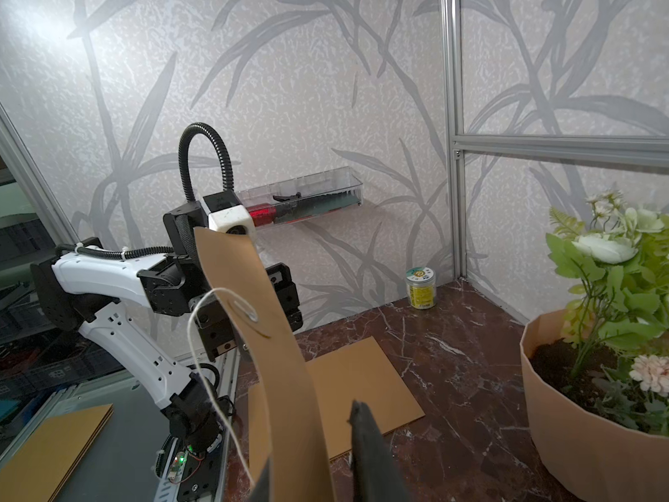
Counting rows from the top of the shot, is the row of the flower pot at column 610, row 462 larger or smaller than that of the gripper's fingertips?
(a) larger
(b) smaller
a
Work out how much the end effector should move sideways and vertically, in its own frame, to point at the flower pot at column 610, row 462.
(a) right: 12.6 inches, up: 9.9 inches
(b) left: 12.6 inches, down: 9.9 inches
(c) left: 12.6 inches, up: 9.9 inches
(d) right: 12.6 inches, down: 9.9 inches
d
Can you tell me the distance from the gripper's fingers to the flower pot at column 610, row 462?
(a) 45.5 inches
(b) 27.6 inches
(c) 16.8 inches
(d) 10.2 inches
c
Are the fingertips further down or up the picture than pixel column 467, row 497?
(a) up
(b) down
a
